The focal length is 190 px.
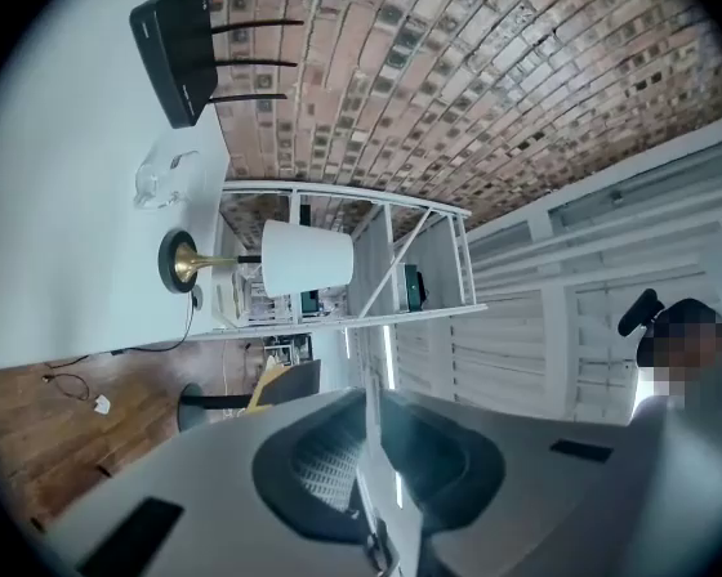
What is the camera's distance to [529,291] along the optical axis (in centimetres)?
176.7

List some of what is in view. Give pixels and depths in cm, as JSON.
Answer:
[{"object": "thin sheet", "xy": [368, 367], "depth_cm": 514.0}]

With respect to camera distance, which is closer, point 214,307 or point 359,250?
point 214,307

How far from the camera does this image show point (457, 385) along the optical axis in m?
2.851

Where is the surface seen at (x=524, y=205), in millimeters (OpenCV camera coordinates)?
(1258, -656, 1164)

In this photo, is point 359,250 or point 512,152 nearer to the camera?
point 512,152

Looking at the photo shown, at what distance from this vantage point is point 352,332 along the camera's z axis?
564.5 cm

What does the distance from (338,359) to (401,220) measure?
189.52 inches

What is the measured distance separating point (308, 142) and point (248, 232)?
1.039 metres

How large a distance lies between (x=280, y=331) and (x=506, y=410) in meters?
2.885

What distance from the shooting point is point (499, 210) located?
128.0 cm

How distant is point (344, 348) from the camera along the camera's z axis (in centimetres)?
552.0

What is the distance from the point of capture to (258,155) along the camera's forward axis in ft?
2.282

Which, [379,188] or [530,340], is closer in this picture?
[379,188]

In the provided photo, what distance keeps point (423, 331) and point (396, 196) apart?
3.157 m

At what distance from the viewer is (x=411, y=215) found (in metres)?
1.404

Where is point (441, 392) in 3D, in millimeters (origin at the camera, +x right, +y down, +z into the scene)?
(1315, 1731, 2849)

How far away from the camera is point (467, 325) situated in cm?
268.8
